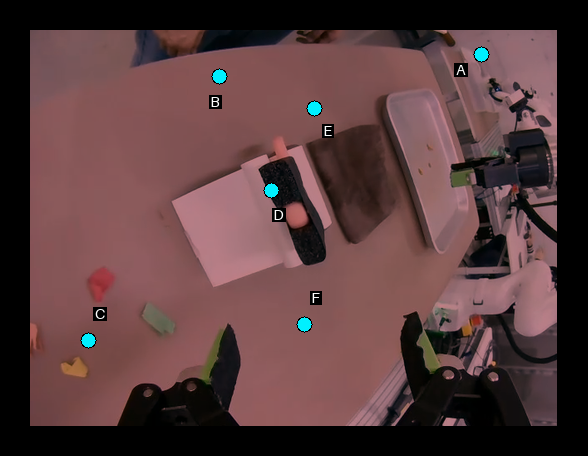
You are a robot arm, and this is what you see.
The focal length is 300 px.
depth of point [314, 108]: 44 centimetres
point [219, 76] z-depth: 34 centimetres
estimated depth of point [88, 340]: 23 centimetres
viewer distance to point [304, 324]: 39 centimetres
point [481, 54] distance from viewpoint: 250 centimetres
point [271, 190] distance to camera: 21 centimetres
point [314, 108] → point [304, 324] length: 32 centimetres
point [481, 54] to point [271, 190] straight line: 365 centimetres
